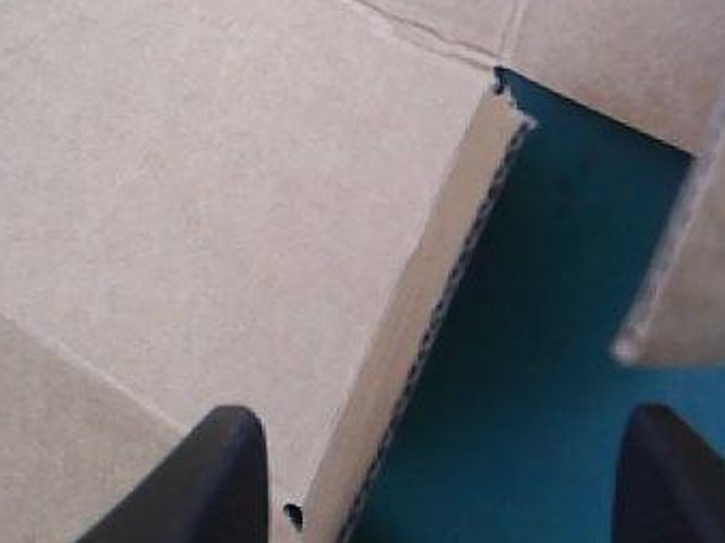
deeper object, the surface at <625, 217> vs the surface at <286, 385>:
the surface at <286, 385>
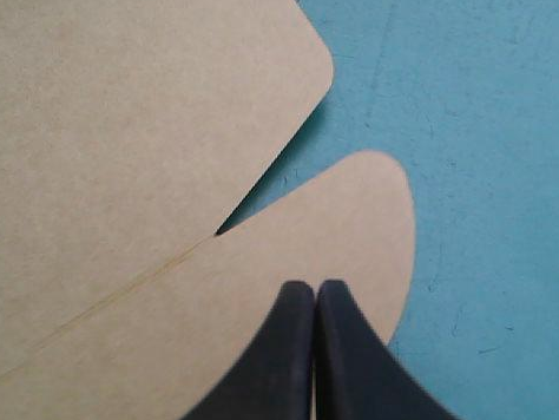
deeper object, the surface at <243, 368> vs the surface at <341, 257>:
the surface at <341, 257>
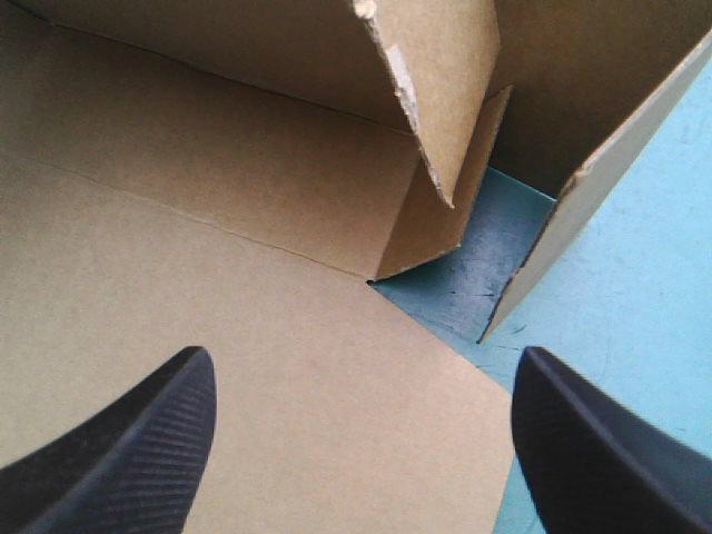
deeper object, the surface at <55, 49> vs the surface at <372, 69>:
the surface at <55, 49>
